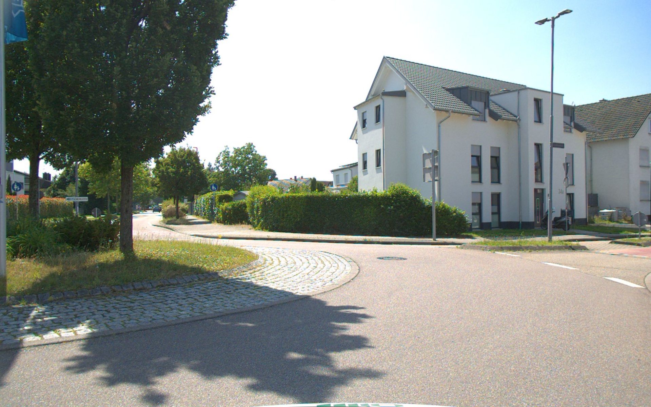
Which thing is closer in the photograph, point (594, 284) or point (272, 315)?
point (272, 315)

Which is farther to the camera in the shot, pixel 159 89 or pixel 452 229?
pixel 452 229

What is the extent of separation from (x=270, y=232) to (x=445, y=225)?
926cm

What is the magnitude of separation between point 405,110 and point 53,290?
30103 millimetres

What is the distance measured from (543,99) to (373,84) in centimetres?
1145

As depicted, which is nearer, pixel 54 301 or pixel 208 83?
pixel 54 301

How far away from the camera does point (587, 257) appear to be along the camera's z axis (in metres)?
16.3

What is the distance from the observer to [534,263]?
1426 cm

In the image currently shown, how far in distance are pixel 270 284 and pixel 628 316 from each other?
5.40 m

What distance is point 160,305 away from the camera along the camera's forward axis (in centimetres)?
738

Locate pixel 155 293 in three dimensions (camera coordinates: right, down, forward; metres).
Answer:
(-2.65, 1.34, 8.25)

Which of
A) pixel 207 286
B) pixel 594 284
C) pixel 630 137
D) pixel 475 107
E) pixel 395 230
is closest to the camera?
pixel 207 286

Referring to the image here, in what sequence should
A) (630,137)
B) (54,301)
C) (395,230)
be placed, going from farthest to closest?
(630,137) → (395,230) → (54,301)

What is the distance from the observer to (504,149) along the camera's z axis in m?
35.7

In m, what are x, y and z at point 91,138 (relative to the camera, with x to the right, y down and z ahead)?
(-4.31, -1.07, 9.86)

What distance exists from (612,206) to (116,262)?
4651 centimetres

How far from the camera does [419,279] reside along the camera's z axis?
10.5 m

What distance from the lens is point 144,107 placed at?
1068 centimetres

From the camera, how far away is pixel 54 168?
1647 cm

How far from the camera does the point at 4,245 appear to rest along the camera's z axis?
10347mm

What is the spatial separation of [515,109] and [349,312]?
3147 cm

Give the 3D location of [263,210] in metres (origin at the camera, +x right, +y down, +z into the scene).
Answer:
(-4.03, 0.60, 32.65)

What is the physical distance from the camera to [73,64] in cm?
962
